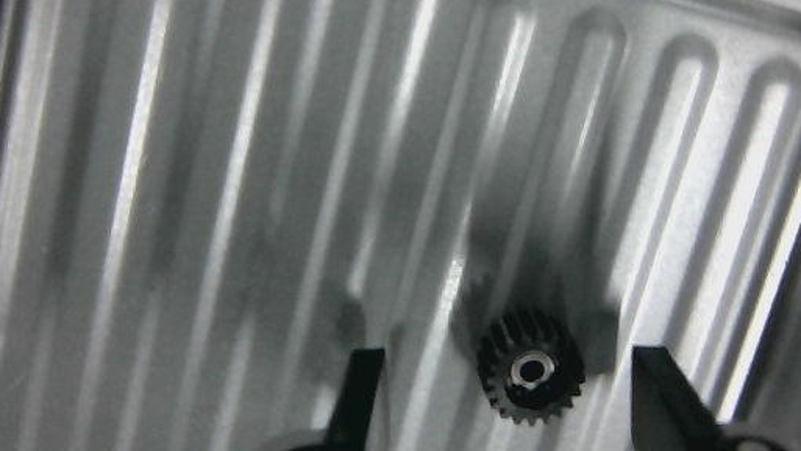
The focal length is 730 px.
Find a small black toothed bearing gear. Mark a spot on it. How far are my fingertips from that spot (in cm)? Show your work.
Where the fingertips would meet: at (507, 387), depth ≈ 16.0 cm
Small black toothed bearing gear: at (533, 375), depth ≈ 15.0 cm
Forward = object depth − fingertip depth = 15.0 − 16.0 = -1.0 cm
Right of the fingertips ≈ 0.5 cm
Down from the fingertips ≈ -0.6 cm
Straight-line distance = √(forward² + right² + down²) = √((-1.0)² + 0.5² + (-0.6)²) = 1.3 cm
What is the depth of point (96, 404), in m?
0.154
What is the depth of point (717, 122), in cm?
15.3
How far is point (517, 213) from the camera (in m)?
0.153
